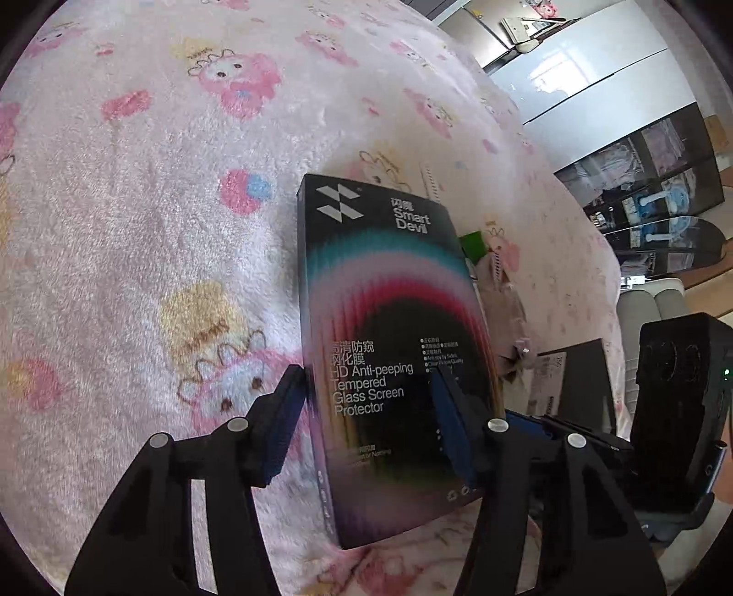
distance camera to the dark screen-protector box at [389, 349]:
11 centimetres
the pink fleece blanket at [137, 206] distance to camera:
9 centimetres
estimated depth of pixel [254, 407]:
8 centimetres
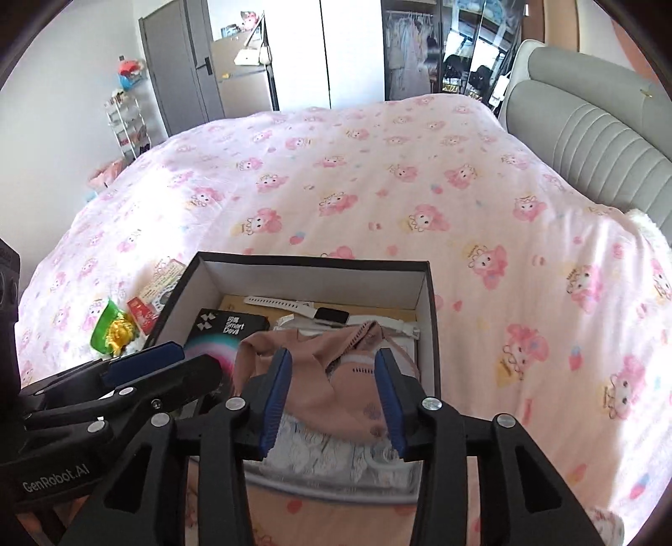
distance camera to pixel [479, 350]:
29 centimetres
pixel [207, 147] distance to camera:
79 centimetres
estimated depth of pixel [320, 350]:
27 centimetres
